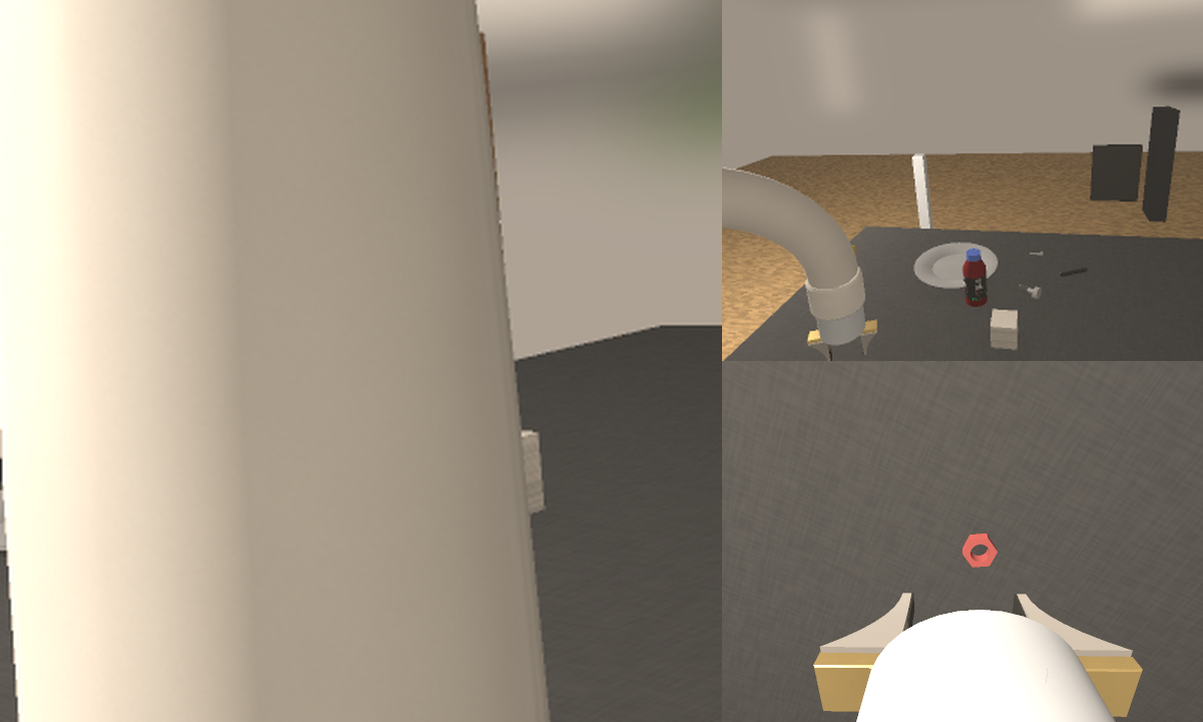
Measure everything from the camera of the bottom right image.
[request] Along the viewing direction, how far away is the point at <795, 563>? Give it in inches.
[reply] Maybe 7.9 in.
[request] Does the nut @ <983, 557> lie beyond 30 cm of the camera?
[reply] No
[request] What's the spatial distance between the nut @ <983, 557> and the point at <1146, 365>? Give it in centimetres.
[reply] That's roughly 13.6 cm.
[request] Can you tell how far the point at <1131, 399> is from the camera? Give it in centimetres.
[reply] That's 17.1 cm.
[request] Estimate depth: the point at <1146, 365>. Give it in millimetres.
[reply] Close to 165 mm.
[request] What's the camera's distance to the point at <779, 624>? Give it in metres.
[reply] Around 0.219 m.
